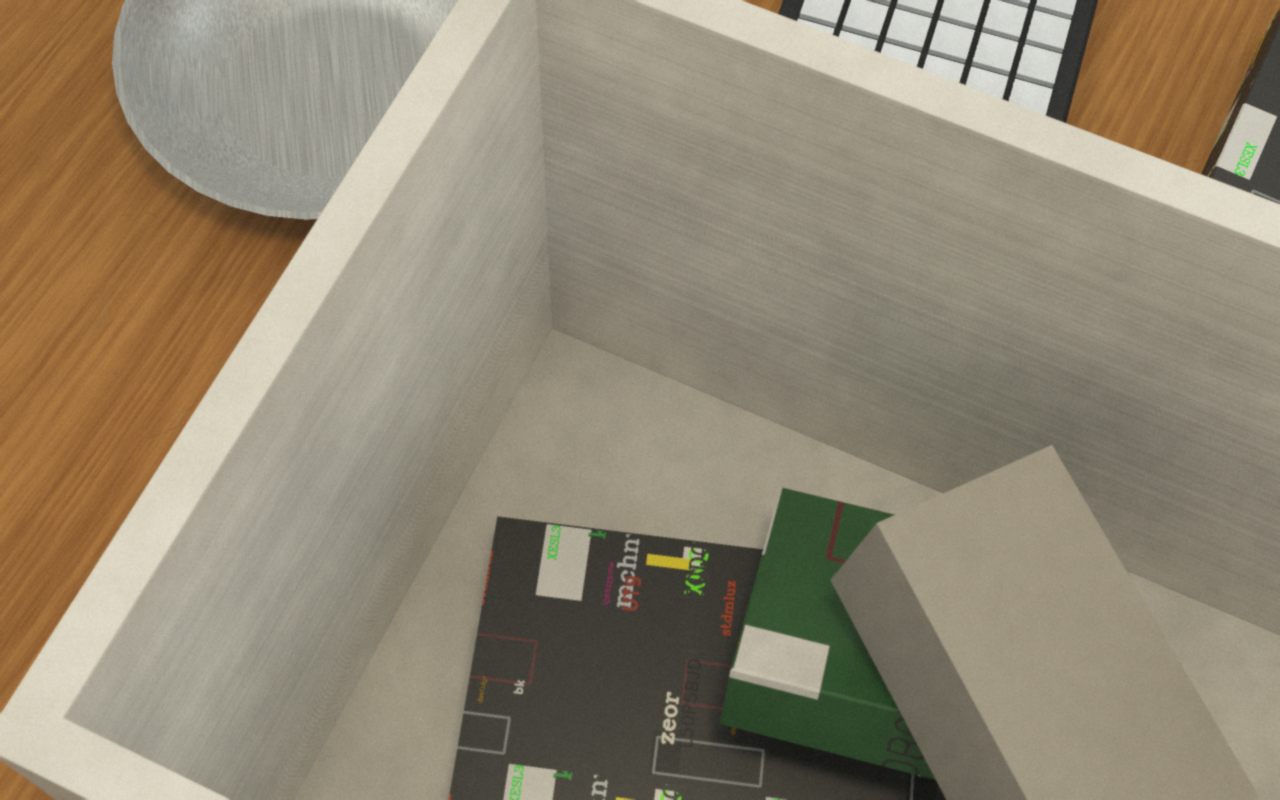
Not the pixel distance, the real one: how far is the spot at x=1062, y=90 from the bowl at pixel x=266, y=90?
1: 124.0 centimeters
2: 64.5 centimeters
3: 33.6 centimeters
3: 33.6 centimeters
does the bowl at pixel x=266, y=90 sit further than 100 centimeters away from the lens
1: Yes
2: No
2: No
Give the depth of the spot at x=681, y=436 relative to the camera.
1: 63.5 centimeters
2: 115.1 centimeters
1: 63.5 centimeters
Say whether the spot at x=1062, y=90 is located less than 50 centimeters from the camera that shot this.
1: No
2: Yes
1: No
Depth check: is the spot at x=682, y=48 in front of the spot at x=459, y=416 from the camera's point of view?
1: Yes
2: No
1: Yes
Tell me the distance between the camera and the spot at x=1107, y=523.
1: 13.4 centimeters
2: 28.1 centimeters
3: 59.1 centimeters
3: 59.1 centimeters
